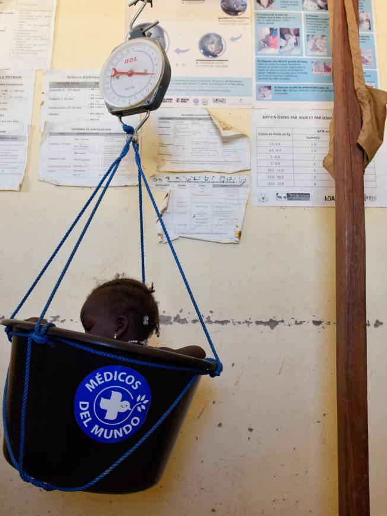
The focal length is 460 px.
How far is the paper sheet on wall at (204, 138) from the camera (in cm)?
138.6
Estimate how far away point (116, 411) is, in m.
0.790
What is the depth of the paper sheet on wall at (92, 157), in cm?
137.2
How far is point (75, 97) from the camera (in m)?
1.395
